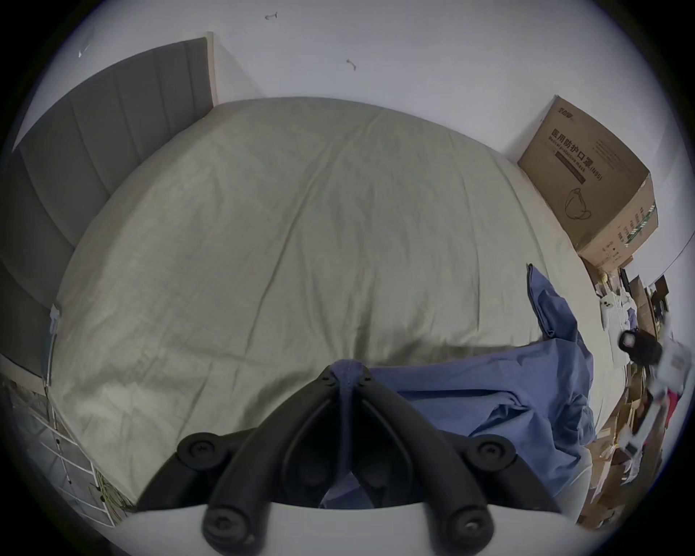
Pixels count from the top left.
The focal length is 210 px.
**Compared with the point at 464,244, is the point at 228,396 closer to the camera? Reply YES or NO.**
YES

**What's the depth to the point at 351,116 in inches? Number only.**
19.7

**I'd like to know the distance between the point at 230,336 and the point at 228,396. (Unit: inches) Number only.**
2.3

